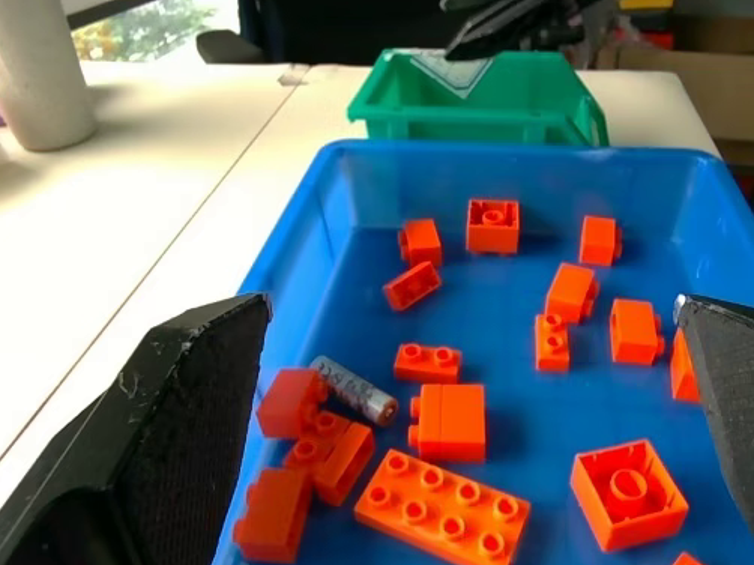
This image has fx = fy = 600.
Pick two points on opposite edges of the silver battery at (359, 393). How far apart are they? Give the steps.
Actual size ≈ 4.6 cm
Endpoints: (311, 362), (394, 417)
Size in the image = √((394 − 311)² + (417 − 362)²) = 100 px
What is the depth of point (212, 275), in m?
0.35
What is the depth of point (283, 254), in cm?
27.0
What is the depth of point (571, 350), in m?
0.29
